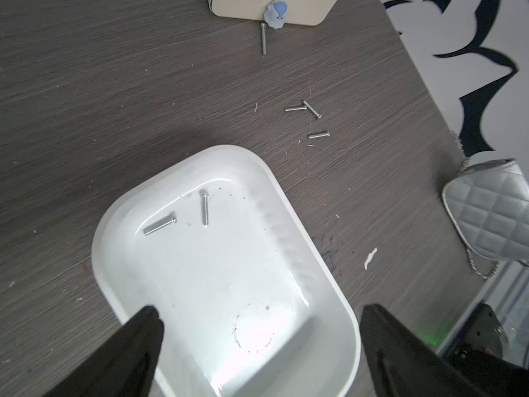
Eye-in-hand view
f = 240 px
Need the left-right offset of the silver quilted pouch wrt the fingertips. Right 359mm
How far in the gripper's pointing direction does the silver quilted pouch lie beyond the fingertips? 216mm
